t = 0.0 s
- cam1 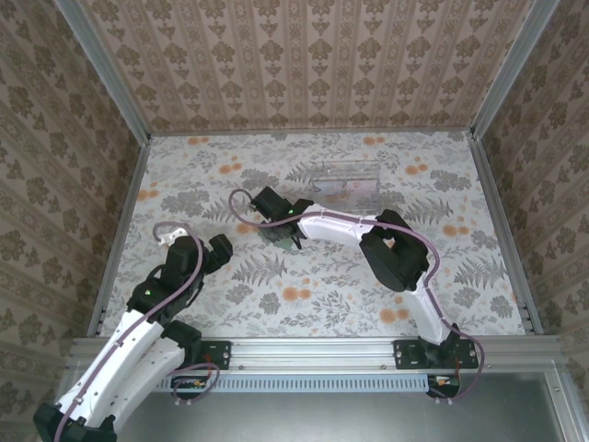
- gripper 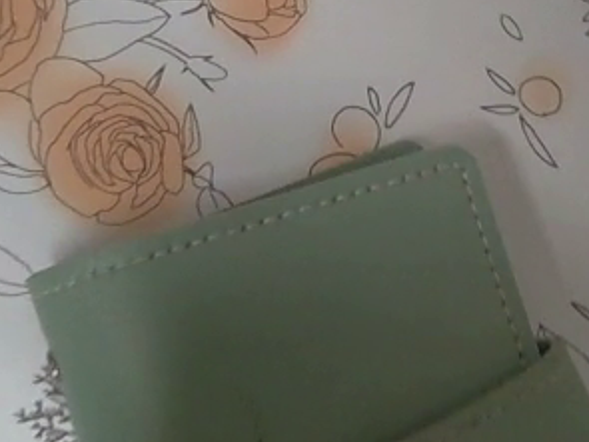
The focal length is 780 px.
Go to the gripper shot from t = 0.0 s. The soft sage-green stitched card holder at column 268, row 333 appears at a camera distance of 123 mm.
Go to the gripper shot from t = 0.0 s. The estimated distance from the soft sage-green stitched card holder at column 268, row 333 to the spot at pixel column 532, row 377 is 43 mm.
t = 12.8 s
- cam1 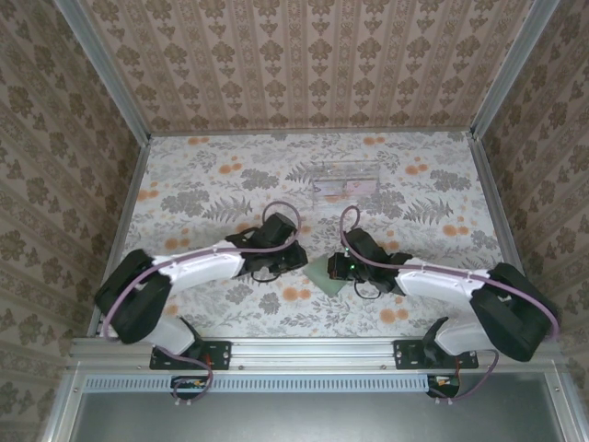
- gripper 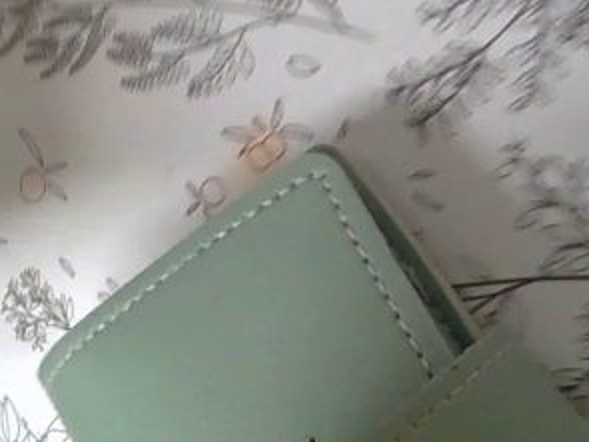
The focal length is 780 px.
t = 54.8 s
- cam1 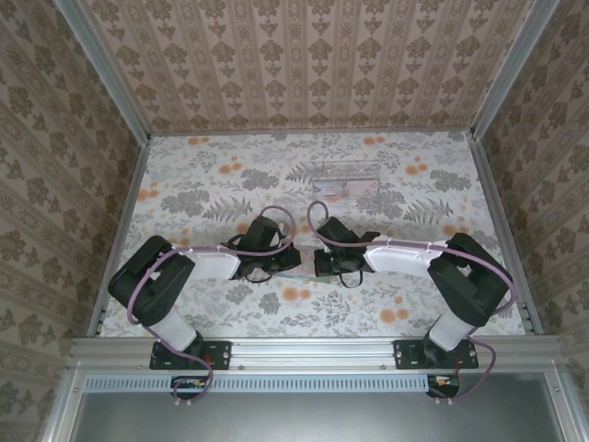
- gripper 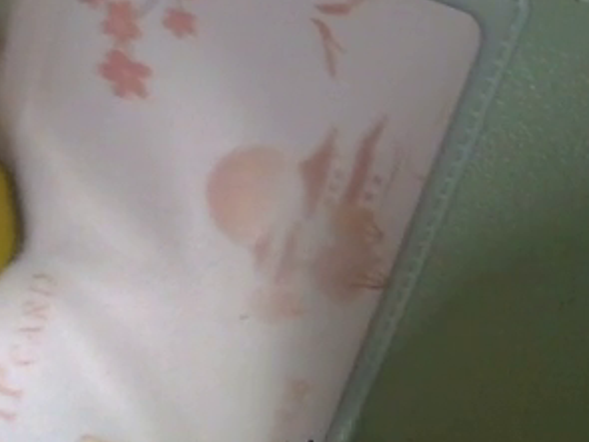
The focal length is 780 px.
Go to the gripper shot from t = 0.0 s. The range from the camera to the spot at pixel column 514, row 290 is 129 mm.
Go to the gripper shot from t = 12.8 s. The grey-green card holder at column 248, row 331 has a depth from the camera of 118 mm.
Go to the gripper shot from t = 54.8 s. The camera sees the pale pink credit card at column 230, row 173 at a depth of 98 mm.
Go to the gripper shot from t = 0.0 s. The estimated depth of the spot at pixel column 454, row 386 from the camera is 125 mm.
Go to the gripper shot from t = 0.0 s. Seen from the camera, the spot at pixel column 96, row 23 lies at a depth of 147 mm.
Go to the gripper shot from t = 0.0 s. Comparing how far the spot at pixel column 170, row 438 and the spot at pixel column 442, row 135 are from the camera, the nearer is the spot at pixel column 170, row 438.
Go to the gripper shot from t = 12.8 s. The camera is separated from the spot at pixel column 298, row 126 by 142 mm.
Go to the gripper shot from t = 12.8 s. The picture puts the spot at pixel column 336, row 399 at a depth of 111 mm.
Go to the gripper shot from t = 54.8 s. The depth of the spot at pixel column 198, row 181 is 99 mm.
